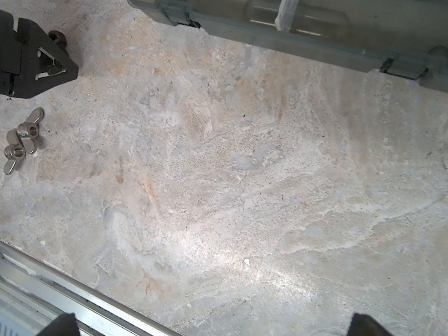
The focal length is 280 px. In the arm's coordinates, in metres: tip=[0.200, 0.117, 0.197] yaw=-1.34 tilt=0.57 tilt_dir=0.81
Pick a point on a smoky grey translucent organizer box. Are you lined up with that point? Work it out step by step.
Smoky grey translucent organizer box: at (342, 29)
Spot straight below the gripper: (272, 227)
Gap right in the picture ≈ 0.062 m
Gap up in the picture ≈ 0.167 m
Picture right, in the arm's axes = (cos(yaw), sin(yaw)) = (cos(-1.34), sin(-1.34)) = (0.229, -0.973)
Picture up, in the arm's axes = (-sin(yaw), cos(yaw)) = (0.973, 0.229)
Move = gap right * picture right + gap up * picture up = 0.062 * (0.229, -0.973) + 0.167 * (0.973, 0.229) = (0.177, -0.022) m
Target = tip + move = (0.200, 0.117) + (0.177, -0.022) = (0.377, 0.095) m
Length of the move = sqrt(0.177^2 + (-0.022)^2) = 0.178 m
Lined up (within 0.02 m)? 0.178 >= 0.02, so no
